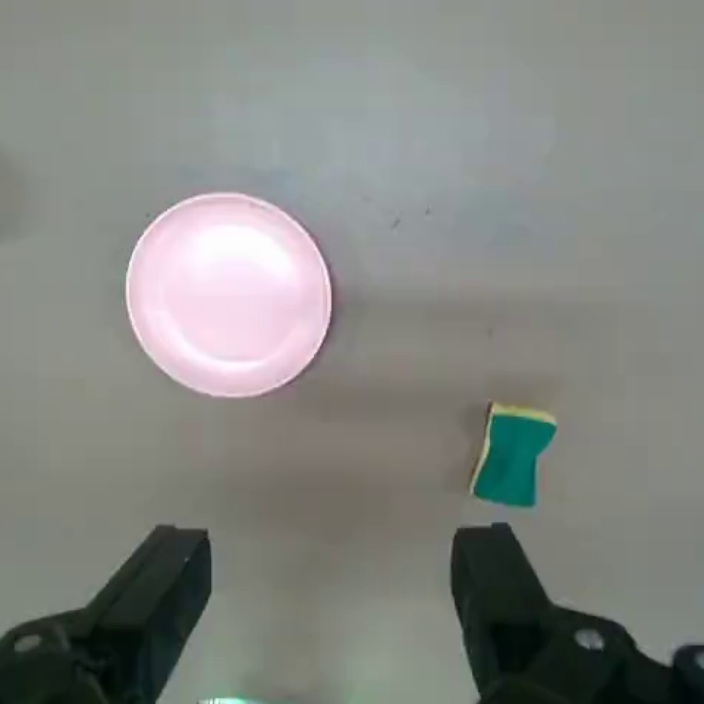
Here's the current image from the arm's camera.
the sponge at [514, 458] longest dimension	10.5 cm
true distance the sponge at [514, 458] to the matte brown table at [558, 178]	28.4 cm
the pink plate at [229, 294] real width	20.1 cm
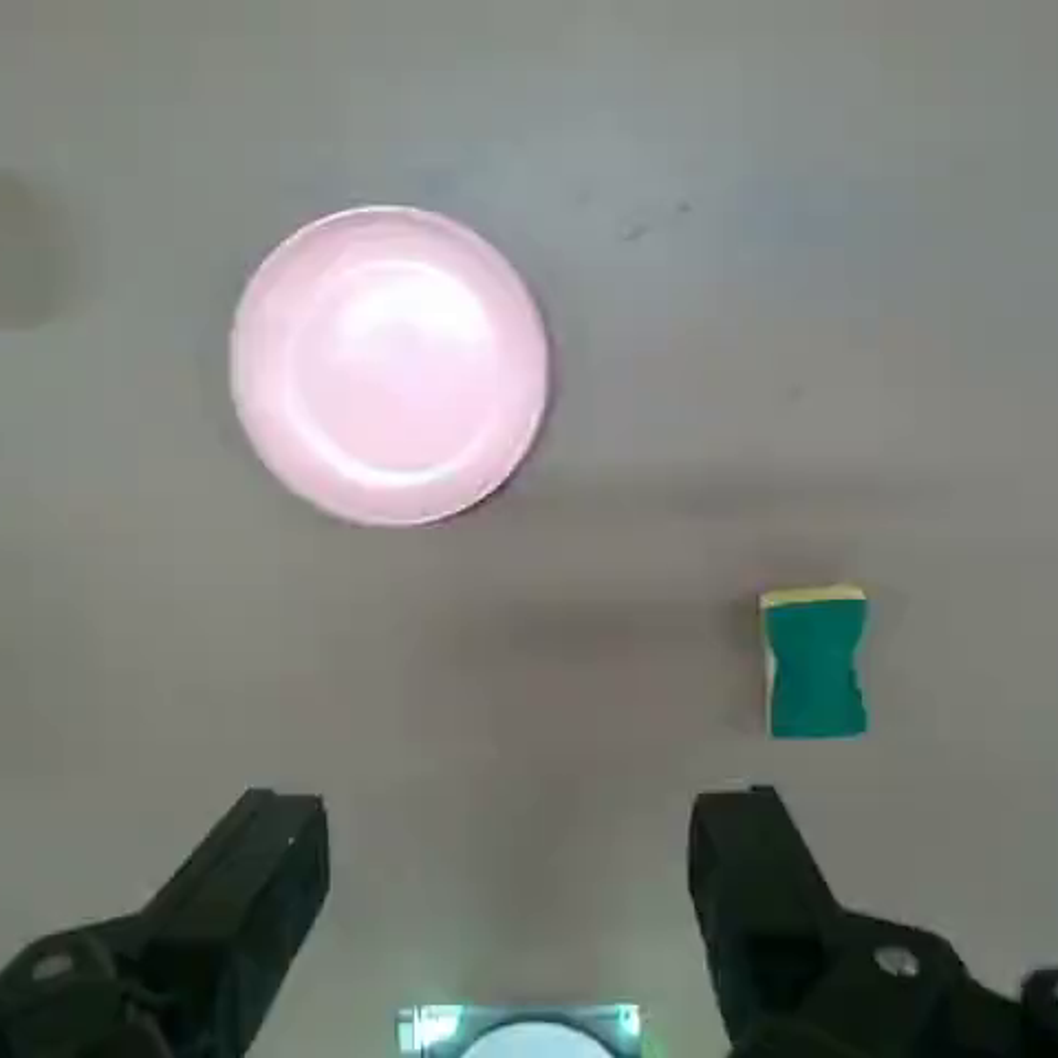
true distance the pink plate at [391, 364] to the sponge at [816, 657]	34.5 cm
